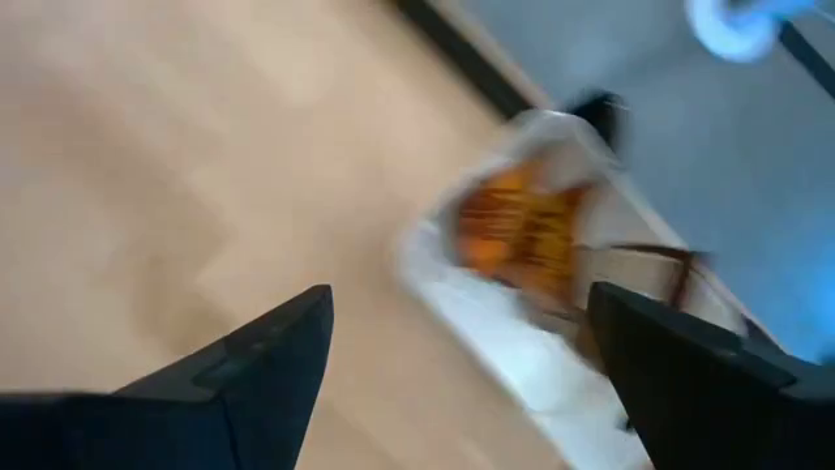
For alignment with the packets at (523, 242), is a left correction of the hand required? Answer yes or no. No.
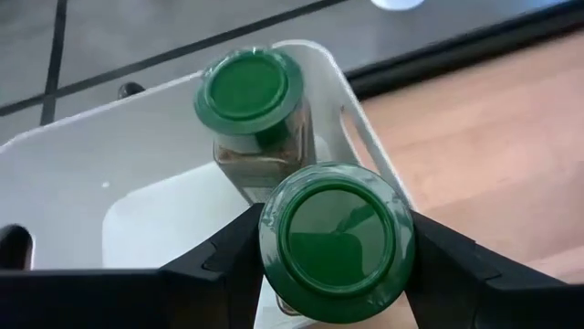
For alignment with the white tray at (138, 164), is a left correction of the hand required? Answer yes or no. Yes.
